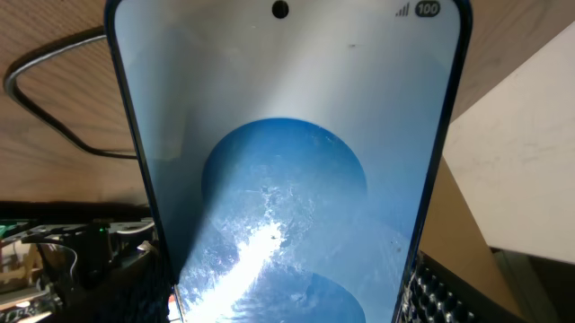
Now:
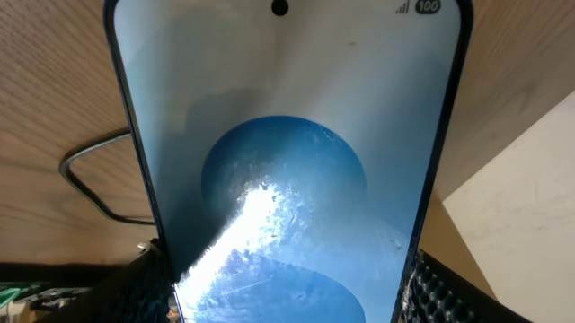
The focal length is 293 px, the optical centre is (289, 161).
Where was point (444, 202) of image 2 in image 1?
hidden
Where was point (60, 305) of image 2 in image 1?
[53, 239]
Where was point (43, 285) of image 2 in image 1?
[31, 222]
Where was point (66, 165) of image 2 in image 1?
[11, 83]
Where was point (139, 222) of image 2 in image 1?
[119, 156]
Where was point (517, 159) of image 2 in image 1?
[518, 88]
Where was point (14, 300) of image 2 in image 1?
[3, 237]
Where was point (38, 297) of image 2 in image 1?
[28, 234]
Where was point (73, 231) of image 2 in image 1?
[47, 166]
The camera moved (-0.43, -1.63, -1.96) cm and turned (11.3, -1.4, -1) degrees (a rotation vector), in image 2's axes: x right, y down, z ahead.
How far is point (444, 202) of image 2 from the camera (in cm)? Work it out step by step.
In image 1: hidden, so can't triangulate
Depth by eye ≈ 91.1 cm
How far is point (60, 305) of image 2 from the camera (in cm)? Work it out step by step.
In image 1: (53, 239)
Lens distortion: small
Without the rotation = (53, 239) rotated by (-11.3, 1.4, 1) degrees = (46, 298)
Parallax in x = 46 − 60 = -14 px
Pixels from centre = 46 − 289 = -243 px
Depth = (focal length × move right − pixels from centre × move ahead) ÷ parallax = (293 × (-0.43) − (-243) × (-1.96)) ÷ (-14) = (-125.99 − 476.28) ÷ (-14) = -602.27 ÷ (-14) = 43.0 cm
